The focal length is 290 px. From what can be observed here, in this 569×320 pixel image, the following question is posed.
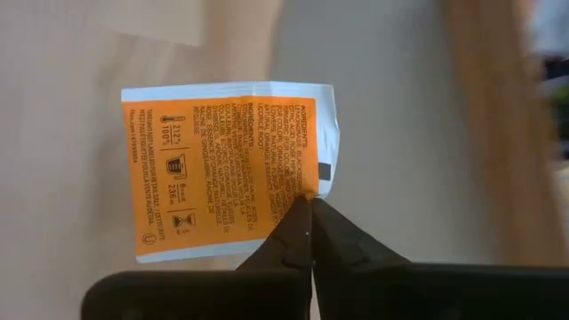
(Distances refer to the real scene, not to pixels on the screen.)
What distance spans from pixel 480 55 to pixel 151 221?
0.251 m

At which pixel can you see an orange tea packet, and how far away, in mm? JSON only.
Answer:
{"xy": [222, 169], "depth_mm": 106}

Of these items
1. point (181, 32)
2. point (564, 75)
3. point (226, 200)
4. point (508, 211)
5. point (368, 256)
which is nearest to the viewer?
point (368, 256)

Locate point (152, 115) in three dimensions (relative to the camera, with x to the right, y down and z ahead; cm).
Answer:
(-4.6, -1.6, 10.2)

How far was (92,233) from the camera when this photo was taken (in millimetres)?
121

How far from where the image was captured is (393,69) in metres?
0.201

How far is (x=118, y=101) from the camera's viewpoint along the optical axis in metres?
0.130

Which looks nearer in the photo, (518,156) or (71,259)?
(71,259)

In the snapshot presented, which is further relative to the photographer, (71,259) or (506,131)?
(506,131)

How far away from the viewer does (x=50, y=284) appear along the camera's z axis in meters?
0.113

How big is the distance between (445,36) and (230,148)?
215 mm

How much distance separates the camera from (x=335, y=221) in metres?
0.084

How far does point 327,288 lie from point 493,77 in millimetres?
221

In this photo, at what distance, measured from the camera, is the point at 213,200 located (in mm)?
106

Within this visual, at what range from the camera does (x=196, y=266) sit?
13.7 cm

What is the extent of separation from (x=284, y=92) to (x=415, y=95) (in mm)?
140

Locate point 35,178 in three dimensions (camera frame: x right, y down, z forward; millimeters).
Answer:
(-99, 7, 115)

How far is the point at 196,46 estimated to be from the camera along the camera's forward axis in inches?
5.79
